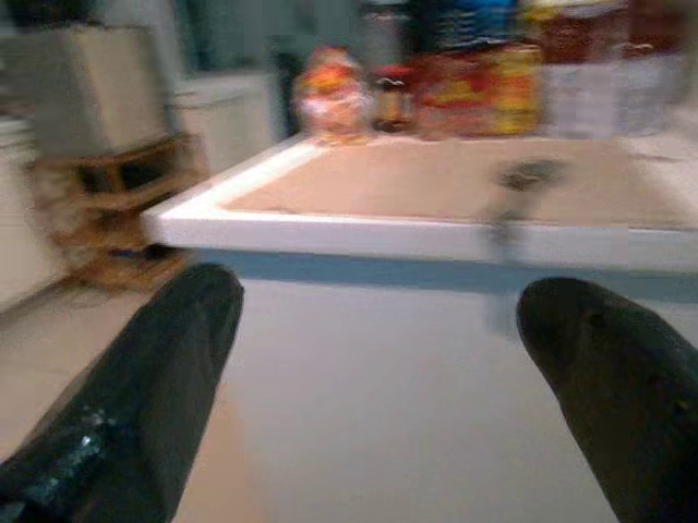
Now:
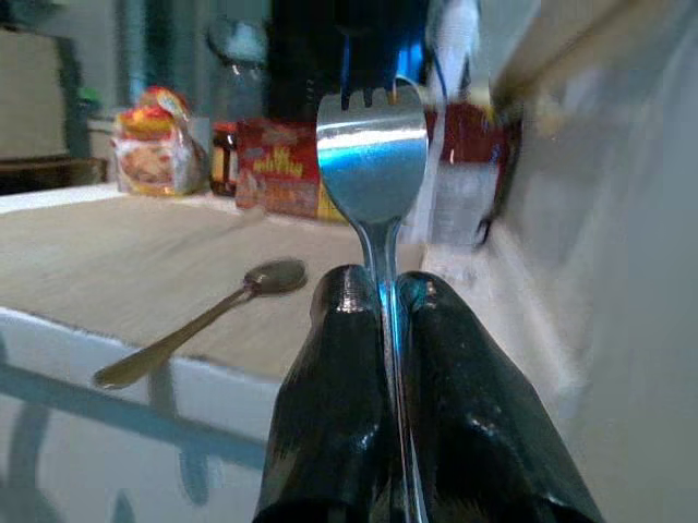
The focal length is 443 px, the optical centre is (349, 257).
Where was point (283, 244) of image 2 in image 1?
[508, 156]
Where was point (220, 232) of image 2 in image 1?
[448, 157]
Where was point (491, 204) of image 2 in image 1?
[676, 87]
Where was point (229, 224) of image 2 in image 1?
[443, 151]
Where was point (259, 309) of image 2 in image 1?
[571, 194]
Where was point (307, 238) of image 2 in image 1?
[515, 149]
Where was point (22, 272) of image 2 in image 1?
[379, 201]
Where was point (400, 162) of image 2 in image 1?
out of view
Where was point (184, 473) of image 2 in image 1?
hidden
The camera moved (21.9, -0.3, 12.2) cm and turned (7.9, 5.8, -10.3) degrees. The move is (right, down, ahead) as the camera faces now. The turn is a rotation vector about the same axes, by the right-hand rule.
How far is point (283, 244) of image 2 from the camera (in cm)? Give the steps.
Match in image 1: (508, 156)
Lens distortion: small
Without the rotation = (508, 156) rotated by (-7.9, -5.8, 10.3) degrees = (466, 245)
Disparity in x = 466 - 283 = 183 px
Pixels from centre = 466 - 349 = 117 px
Depth = (focal length × move right - pixels from centre × move ahead) / disparity = (443 × 21.9 - 117 × 12.2) / 183 = (9701.7 - 1427.4) / 183 = 8274.3 / 183 = 45.2 cm
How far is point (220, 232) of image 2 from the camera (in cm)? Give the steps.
Match in image 1: (448, 157)
Lens distortion: small
Without the rotation = (448, 157) rotated by (-7.9, -5.8, 10.3) degrees = (411, 235)
Disparity in x = 411 - 220 = 191 px
Pixels from centre = 411 - 349 = 62 px
Depth = (focal length × move right - pixels from centre × move ahead) / disparity = (443 × 21.9 - 62 × 12.2) / 191 = (9701.7 - 756.4) / 191 = 8945.3 / 191 = 46.8 cm
